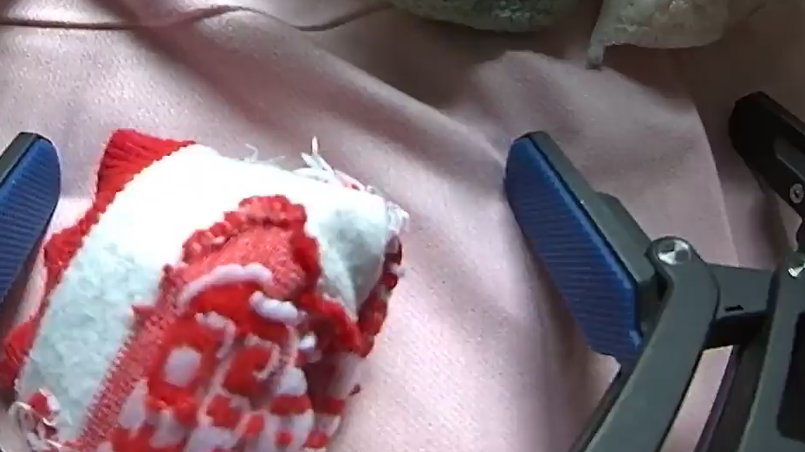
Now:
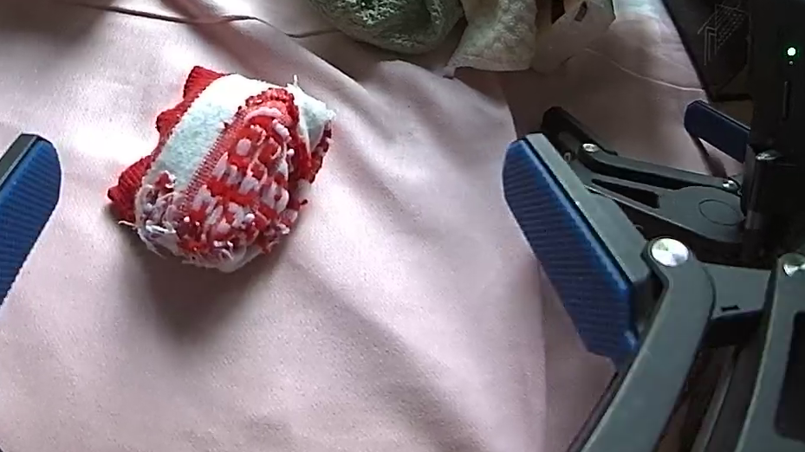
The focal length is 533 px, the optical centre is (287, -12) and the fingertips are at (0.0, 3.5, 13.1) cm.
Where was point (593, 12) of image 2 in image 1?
out of view
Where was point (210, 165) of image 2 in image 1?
[113, 402]
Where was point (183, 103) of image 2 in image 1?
[90, 214]
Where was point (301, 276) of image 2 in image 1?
out of view
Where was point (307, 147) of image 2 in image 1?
[347, 307]
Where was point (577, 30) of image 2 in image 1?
out of view
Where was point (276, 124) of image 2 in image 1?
[262, 300]
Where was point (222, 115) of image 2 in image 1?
[133, 284]
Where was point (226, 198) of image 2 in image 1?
out of view
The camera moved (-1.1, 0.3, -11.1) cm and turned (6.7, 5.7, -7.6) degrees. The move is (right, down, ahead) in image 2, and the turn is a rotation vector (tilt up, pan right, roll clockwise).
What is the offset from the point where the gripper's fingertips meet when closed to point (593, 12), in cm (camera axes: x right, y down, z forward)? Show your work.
Same point in image 1: out of view, so can't triangulate
Depth by eye ~ 21.2 cm
Right of the camera ~ 13.8 cm
Down from the camera ~ 1.1 cm
From the fingertips = (right, down, depth) - fingertips = (13.8, 1.1, 21.2) - (0.0, 3.5, 13.1) = (13.8, -2.4, 8.1) cm
Between the fingers? no
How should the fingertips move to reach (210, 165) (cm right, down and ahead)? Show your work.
Same point in image 1: (113, 402)
Lens distortion: too large to triangulate
Depth by eye ~ 15.1 cm
Right of the camera ~ -2.3 cm
Down from the camera ~ 5.3 cm
From the fingertips = (right, down, depth) - fingertips = (-2.3, 5.3, 15.1) - (0.0, 3.5, 13.1) = (-2.3, 1.8, 2.0) cm
Between the fingers? no
